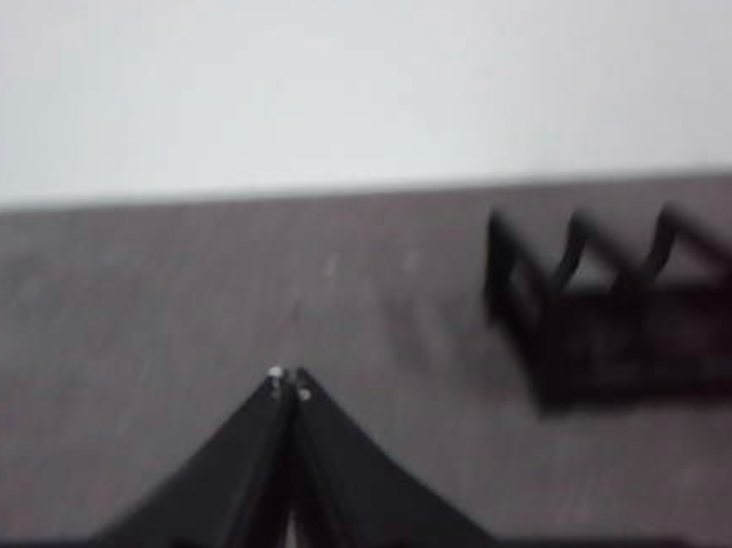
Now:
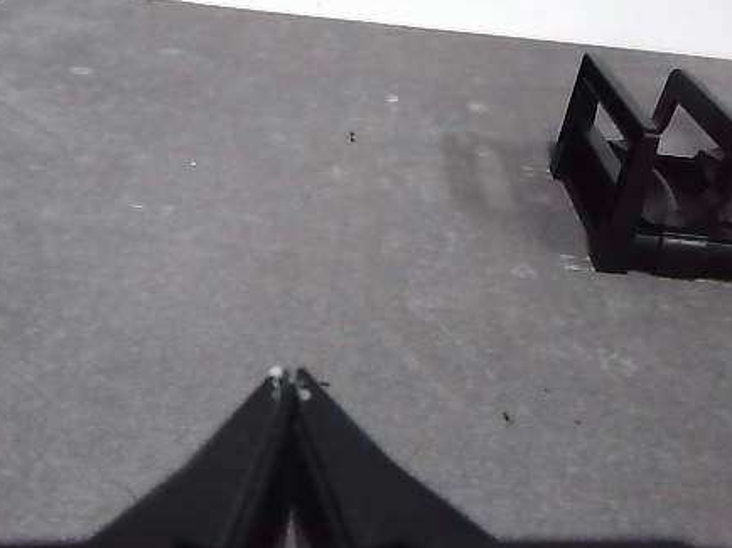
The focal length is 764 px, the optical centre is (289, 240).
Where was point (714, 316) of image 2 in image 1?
[657, 442]
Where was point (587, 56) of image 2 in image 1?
[494, 209]
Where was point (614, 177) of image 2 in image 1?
[538, 321]
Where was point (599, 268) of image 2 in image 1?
[544, 411]
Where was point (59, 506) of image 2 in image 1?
out of view
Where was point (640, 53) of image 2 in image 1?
[545, 190]
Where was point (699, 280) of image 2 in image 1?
[637, 411]
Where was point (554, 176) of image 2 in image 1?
[488, 323]
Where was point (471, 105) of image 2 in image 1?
[403, 263]
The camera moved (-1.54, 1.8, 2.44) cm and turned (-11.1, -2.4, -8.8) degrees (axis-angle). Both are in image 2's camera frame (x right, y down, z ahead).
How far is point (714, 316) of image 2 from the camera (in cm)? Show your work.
Same point in image 1: (657, 442)
Lens distortion: small
Corrected for the turn = (657, 442) rotated by (11.1, 2.4, 8.8) degrees = (658, 347)
Shift in x = 658 - 714 = -56 px
Pixels from centre = 658 - 289 = 369 px
Depth = (focal length · move right - pixels from centre · move ahead) / shift = (764 · (-1.54) - 369 · 2.44) / (-56) = (-1176.56 - 900.36) / (-56) = -2076.92 / (-56) = 37.1 cm
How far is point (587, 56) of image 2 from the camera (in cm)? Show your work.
Same point in image 1: (494, 209)
Lens distortion: small
Corrected for the turn = (494, 209) rotated by (11.1, 2.4, 8.8) degrees = (548, 93)
Shift in x = 548 - 587 = -39 px
Pixels from centre = 548 - 289 = 259 px
Depth = (focal length · move right - pixels from centre · move ahead) / shift = (764 · (-1.54) - 259 · 2.44) / (-39) = (-1176.56 - 631.96) / (-39) = -1808.52 / (-39) = 46.4 cm
